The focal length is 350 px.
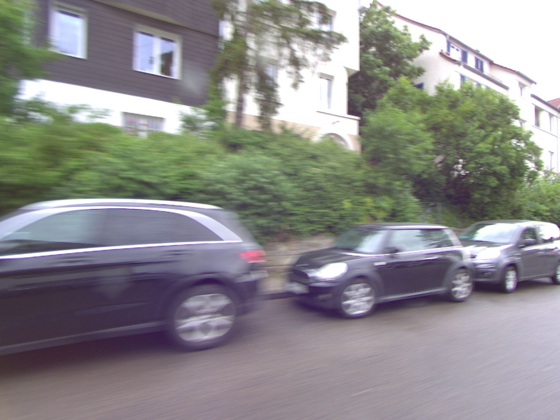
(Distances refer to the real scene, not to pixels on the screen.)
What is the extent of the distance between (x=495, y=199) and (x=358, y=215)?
7767 millimetres

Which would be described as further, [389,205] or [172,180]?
[389,205]

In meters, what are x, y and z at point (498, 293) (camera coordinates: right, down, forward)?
(4.49, 1.65, 7.00)

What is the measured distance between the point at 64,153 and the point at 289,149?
561 centimetres

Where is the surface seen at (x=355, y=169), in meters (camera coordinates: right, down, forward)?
(2.34, -1.20, 10.73)

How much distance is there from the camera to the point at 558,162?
31.4 meters

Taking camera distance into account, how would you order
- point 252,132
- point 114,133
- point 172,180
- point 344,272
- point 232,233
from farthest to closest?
1. point 252,132
2. point 114,133
3. point 172,180
4. point 344,272
5. point 232,233

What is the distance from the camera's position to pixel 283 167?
9.51 meters

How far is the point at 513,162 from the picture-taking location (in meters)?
14.4

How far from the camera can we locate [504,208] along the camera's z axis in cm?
1390

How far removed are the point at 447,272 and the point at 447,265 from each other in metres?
0.14

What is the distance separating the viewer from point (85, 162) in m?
7.09

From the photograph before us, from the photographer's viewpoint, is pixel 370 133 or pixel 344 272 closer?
pixel 344 272

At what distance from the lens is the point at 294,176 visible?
9.69m

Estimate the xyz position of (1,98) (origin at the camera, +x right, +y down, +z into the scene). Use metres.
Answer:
(-6.08, -2.34, 7.94)

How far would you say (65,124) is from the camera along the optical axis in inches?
316

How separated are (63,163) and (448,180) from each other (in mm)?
15040

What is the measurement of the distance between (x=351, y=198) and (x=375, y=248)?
14.2ft

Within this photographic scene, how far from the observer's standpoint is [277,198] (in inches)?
338

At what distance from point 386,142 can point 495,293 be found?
15.9ft

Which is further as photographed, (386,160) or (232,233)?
(386,160)

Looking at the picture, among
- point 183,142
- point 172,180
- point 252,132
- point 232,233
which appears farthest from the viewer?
point 252,132

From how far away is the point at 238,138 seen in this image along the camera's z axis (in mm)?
10310
